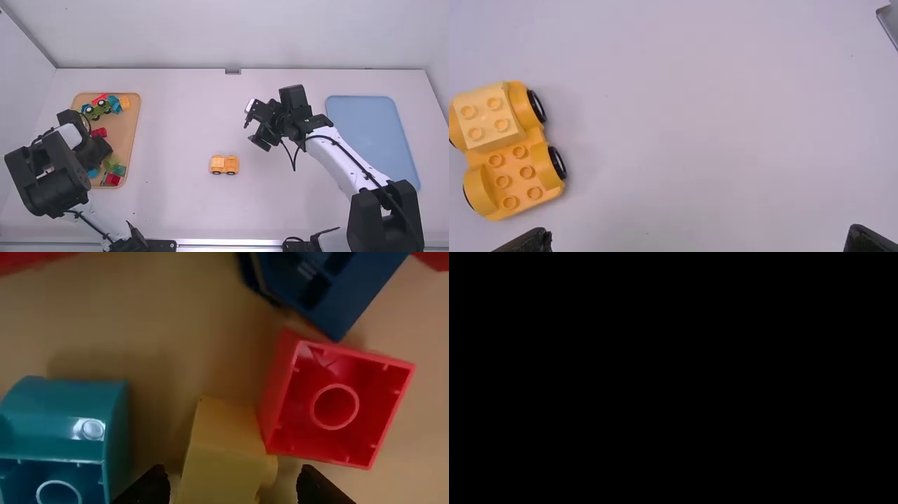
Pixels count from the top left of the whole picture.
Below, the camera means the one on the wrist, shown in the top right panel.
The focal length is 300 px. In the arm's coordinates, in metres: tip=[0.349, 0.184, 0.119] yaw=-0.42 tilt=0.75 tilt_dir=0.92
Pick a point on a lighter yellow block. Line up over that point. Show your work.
Lighter yellow block: at (488, 117)
Spot straight below the gripper: (659, 228)
Offset right in the picture ~ -0.119 m
Offset up in the picture ~ 0.073 m
Picture right, in the arm's axes = (cos(yaw), sin(yaw)) = (cos(-0.42), sin(-0.42)) = (0.913, -0.408)
Picture up, in the arm's axes = (-sin(yaw), cos(yaw)) = (0.408, 0.913)
Move = offset right * picture right + offset up * picture up = -0.119 * (0.913, -0.408) + 0.073 * (0.408, 0.913) = (-0.079, 0.115) m
New position = tip + move = (0.349, 0.184) + (-0.079, 0.115) = (0.270, 0.299) m
Length of the move = sqrt((-0.079)**2 + 0.115**2) = 0.140 m
Already lined up (within 0.02 m)? 0.140 >= 0.02, so no
